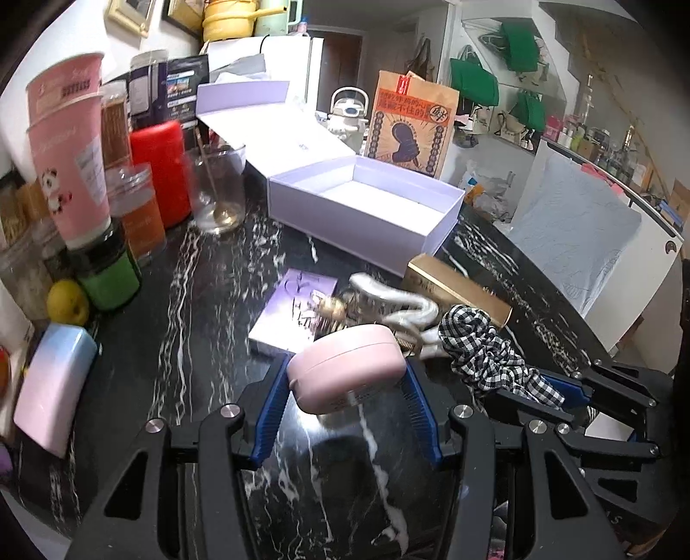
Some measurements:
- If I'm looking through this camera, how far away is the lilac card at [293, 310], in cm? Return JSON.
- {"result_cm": 21}
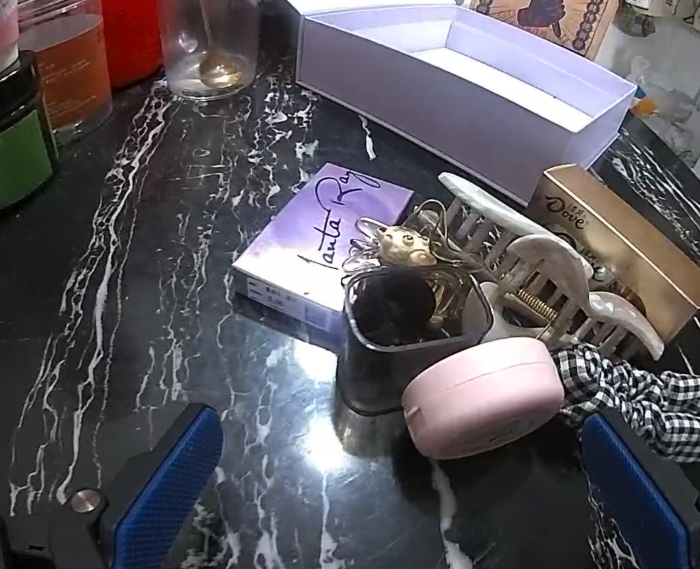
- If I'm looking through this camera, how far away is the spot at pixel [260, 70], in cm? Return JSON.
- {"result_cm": 35}
